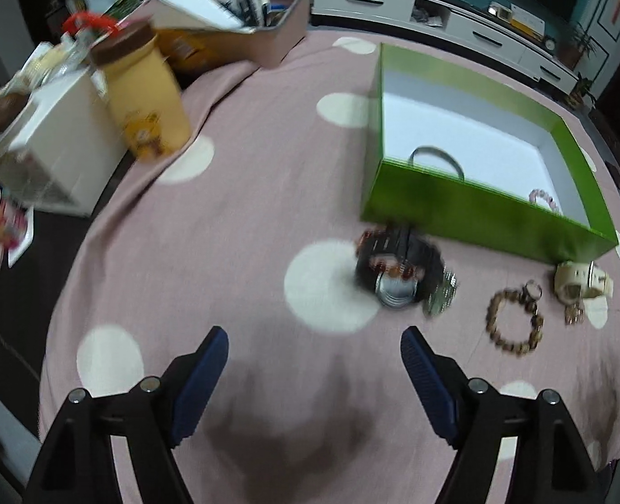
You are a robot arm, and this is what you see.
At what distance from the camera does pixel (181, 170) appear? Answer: 23.8 cm
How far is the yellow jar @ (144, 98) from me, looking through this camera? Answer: 18.3 cm
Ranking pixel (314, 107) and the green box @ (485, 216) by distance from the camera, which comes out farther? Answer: pixel (314, 107)
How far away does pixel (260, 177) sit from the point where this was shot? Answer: 23.7 cm
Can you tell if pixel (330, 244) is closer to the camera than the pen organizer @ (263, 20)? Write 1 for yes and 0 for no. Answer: 1
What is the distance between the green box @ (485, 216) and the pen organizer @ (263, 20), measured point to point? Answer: 36.4 cm
